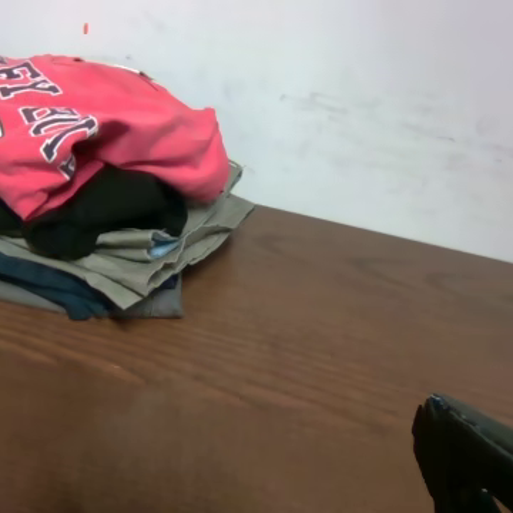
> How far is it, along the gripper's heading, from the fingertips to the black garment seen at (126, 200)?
Approximately 264mm
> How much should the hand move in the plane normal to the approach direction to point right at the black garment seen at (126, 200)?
53mm to the left, then 44mm down
